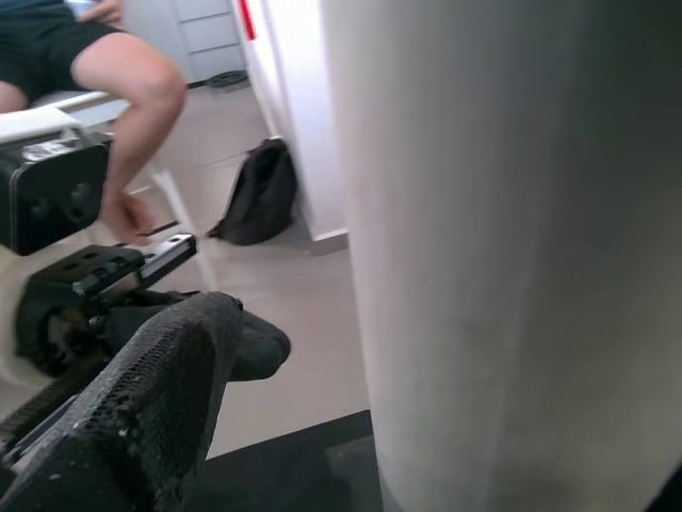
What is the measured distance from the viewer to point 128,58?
2.928ft

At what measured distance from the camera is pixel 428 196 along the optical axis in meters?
0.043

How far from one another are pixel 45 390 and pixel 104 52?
3.066 feet

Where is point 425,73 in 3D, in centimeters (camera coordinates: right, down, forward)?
(0.7, -1.5, 3.6)

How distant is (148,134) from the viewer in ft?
3.132

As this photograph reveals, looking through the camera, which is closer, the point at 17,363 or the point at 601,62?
the point at 601,62

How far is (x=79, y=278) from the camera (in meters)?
0.169

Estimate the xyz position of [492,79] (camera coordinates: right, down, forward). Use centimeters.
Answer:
(1.2, -1.3, 3.3)

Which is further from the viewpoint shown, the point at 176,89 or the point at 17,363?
the point at 176,89

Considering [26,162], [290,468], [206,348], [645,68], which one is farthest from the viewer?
[290,468]

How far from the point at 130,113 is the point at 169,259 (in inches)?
34.03

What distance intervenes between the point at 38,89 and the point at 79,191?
0.980m

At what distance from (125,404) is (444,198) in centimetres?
5.2

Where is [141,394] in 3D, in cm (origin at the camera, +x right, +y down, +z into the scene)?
(-2.9, 2.1, 6.3)

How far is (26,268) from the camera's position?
0.544ft

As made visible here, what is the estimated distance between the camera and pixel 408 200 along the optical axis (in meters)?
0.045

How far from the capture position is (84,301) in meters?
0.167

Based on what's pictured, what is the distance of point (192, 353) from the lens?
0.243 ft

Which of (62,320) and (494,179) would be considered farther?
(62,320)

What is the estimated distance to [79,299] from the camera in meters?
0.165

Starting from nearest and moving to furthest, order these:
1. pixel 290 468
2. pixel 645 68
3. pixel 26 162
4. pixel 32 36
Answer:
pixel 645 68, pixel 26 162, pixel 290 468, pixel 32 36
